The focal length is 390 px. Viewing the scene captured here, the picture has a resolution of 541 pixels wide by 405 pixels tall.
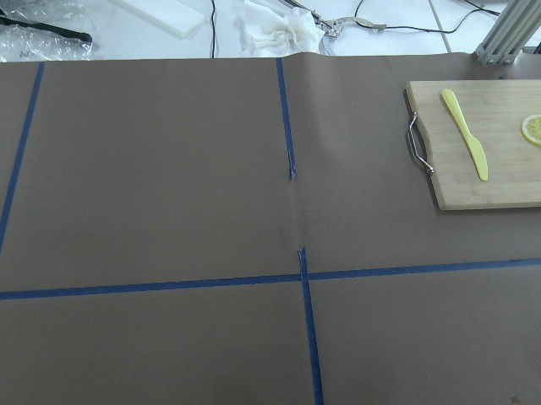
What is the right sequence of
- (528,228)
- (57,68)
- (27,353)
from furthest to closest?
1. (57,68)
2. (528,228)
3. (27,353)

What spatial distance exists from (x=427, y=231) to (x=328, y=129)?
21.8 centimetres

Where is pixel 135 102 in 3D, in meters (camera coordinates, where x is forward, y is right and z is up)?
(0.631, -0.217, 0.164)

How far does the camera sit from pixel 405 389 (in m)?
0.47

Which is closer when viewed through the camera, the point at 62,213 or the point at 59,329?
the point at 59,329

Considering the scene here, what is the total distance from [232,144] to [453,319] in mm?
395

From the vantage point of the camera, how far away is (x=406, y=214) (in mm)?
573

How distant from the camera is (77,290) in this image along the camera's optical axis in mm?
498

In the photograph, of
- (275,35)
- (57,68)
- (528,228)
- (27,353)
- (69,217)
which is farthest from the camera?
(275,35)

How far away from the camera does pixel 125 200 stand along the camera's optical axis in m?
0.56

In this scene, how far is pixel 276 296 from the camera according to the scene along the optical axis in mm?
510

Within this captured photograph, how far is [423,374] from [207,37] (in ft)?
2.45

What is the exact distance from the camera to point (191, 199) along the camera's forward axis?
56.3 centimetres

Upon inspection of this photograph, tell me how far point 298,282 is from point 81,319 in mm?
275

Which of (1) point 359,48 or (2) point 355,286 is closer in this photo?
(2) point 355,286

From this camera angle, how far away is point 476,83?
673 mm

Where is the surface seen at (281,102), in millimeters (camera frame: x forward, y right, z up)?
(649, 17, 169)

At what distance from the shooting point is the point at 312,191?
580 mm

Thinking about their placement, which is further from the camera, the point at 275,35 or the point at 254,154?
the point at 275,35

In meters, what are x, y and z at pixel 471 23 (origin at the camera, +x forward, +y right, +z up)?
(0.918, 0.470, 0.427)

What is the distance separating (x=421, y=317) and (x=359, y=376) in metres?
0.11

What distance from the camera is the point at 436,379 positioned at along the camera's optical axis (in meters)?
0.48

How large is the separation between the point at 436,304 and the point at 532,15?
19.36 inches
